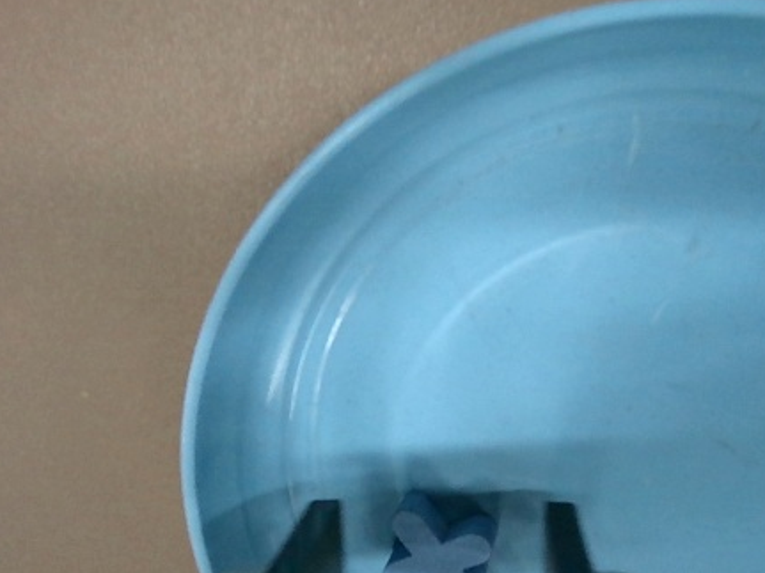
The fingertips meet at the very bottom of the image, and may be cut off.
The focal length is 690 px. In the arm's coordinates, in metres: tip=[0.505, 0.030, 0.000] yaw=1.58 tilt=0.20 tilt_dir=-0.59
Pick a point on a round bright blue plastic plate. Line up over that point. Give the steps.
Round bright blue plastic plate: pixel (684, 268)
Where the gripper would land: (439, 563)
Offset right in the picture ≈ 0.054 m
Offset up in the picture ≈ 0.072 m
Picture right, in the arm's axes = (cos(yaw), sin(yaw)) = (cos(1.58), sin(1.58)) = (-0.009, 1.000)
Picture up, in the arm's axes = (-sin(yaw), cos(yaw)) = (-1.000, -0.009)
Move = offset right × picture right + offset up × picture up = 0.054 × (-0.009, 1.000) + 0.072 × (-1.000, -0.009) = (-0.072, 0.053) m
New position = tip + move = (0.505, 0.030) + (-0.072, 0.053) = (0.433, 0.083) m
Length of the move = √((-0.072)² + 0.053²) = 0.089 m
Lined up already (within 0.02 m)? 0.089 ≥ 0.02, so no
